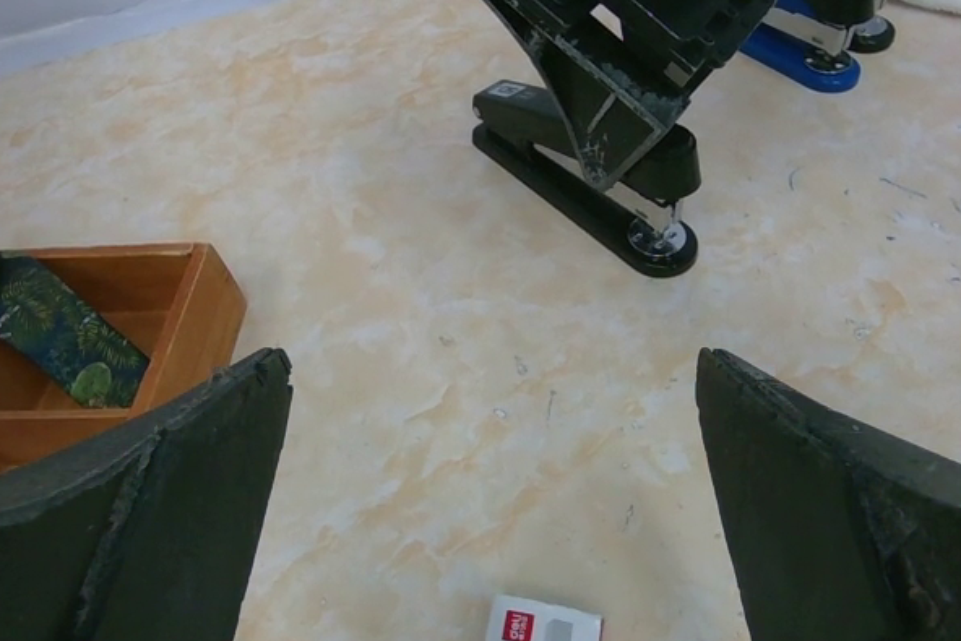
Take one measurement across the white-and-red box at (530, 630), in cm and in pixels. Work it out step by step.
Real size ≈ 3.9 cm
Edges: (487, 630), (601, 630)
Size in the image = 601 − 487 = 114 px
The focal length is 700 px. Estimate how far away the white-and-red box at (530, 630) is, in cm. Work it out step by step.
Distance = focal length × real size / size in the image = 700 × 3.9 / 114 = 23.9 cm
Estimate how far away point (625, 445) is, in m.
0.29
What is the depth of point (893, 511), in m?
0.08
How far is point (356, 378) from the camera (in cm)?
32.5
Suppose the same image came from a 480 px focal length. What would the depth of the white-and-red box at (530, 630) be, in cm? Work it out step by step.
Distance = focal length × real size / size in the image = 480 × 3.9 / 114 = 16.4 cm
